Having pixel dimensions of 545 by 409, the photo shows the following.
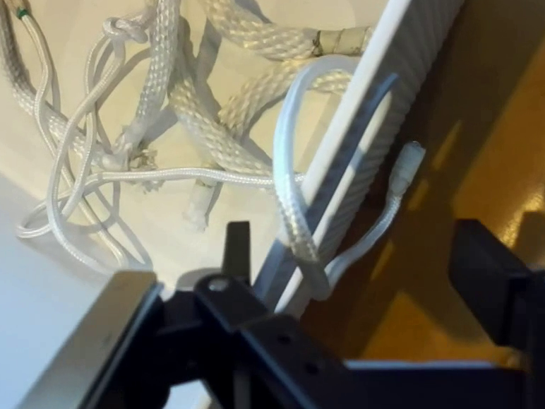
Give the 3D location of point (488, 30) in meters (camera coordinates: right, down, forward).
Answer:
(0.113, -0.091, 0.271)

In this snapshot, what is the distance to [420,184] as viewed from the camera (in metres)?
0.290

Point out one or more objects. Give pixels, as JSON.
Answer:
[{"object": "thin tangled cord", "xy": [58, 202]}, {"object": "thin white rope", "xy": [298, 215]}]

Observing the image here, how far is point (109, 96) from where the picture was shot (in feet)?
1.228

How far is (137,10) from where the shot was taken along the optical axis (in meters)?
0.355

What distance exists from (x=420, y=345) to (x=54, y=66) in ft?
1.079

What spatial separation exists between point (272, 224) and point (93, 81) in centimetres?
17.7

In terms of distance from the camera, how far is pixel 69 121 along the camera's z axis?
1.252ft

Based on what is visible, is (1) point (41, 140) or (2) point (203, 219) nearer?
(2) point (203, 219)

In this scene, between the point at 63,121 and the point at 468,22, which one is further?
the point at 63,121

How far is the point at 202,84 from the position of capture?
0.338 m

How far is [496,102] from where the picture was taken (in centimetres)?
27.1

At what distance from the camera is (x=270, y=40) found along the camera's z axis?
30.9 cm

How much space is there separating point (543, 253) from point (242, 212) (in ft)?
0.563

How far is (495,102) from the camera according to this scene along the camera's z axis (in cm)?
27.1

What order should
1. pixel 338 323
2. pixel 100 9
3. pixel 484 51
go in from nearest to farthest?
1. pixel 484 51
2. pixel 338 323
3. pixel 100 9

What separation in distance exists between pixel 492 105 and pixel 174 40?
0.198 metres

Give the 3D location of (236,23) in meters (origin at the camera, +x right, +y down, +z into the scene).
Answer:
(-0.023, -0.112, 0.318)
